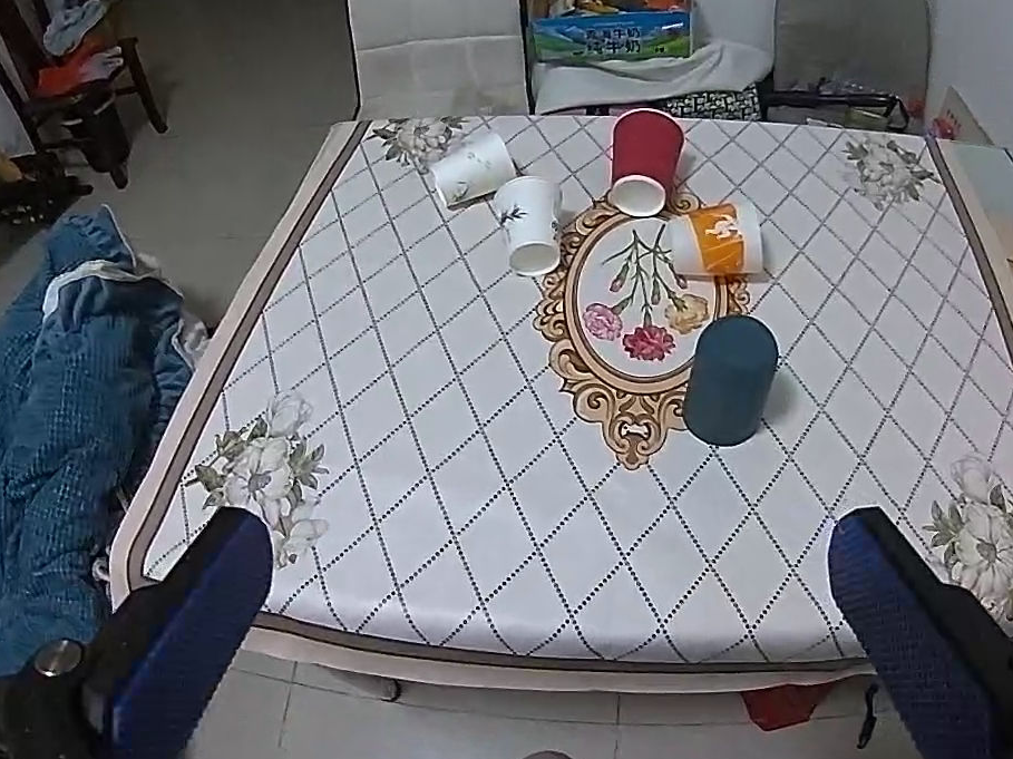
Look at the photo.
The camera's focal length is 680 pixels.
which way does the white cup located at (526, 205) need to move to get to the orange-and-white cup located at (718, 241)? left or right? right
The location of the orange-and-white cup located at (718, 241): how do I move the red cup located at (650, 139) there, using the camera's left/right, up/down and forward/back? right 51 mm, then down 131 mm, then back 108 mm
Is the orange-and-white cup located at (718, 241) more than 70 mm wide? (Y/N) Y
